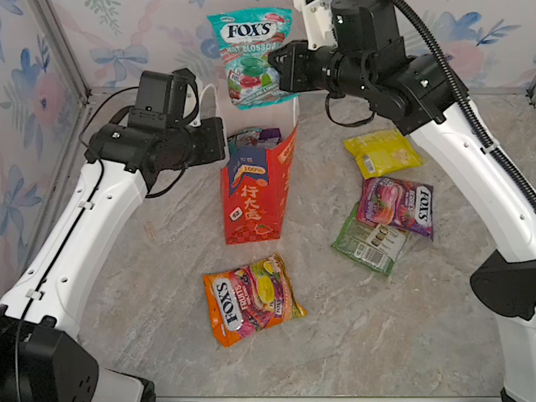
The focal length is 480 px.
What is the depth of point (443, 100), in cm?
50.5
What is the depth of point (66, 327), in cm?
42.0
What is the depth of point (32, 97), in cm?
104.3
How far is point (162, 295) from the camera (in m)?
0.897
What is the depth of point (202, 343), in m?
0.842
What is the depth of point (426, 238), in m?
0.958
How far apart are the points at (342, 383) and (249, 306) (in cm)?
20.2
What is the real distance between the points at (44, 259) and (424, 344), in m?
0.663
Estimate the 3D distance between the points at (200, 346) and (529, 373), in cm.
51.8
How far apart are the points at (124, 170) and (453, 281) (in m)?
0.680
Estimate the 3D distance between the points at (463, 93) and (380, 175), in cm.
53.8
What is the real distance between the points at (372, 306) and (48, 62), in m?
0.896
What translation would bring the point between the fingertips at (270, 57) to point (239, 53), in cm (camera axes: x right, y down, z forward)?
-4.9, -1.1, 3.1
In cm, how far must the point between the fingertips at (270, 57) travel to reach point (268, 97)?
7.0
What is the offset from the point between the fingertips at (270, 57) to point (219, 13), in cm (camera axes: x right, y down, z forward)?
-8.0, -7.3, 2.8
